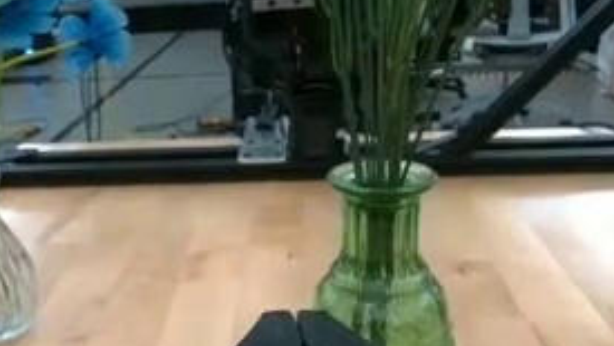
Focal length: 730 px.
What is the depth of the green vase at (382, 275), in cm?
34.8
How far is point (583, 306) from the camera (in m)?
0.483
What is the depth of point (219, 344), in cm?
46.6
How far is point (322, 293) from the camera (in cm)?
36.5
